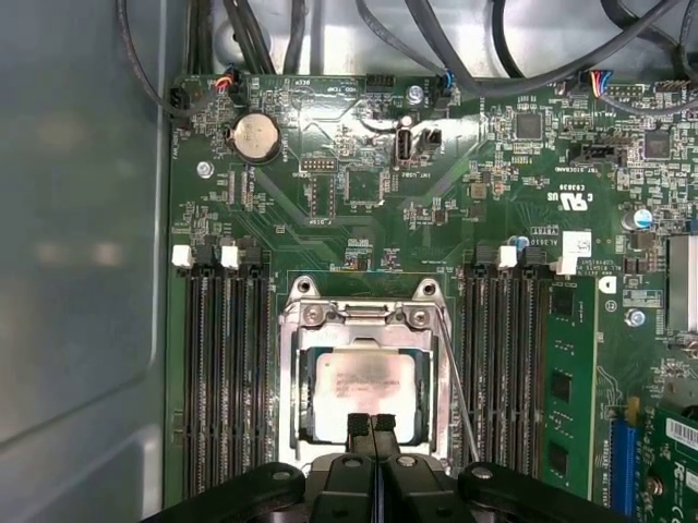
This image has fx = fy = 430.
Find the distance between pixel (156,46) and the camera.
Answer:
Around 7.3 in
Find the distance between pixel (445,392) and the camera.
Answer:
Around 7.5 in
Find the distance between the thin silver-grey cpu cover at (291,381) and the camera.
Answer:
Around 7.6 in
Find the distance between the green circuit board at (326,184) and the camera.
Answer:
Around 7.7 in
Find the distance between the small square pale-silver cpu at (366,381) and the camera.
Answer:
Around 7.3 in
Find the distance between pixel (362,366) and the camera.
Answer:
Around 7.3 in
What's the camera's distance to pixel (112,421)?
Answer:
Around 6.2 in
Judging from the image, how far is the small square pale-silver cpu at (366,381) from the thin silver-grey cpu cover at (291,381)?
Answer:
Around 1.3 in
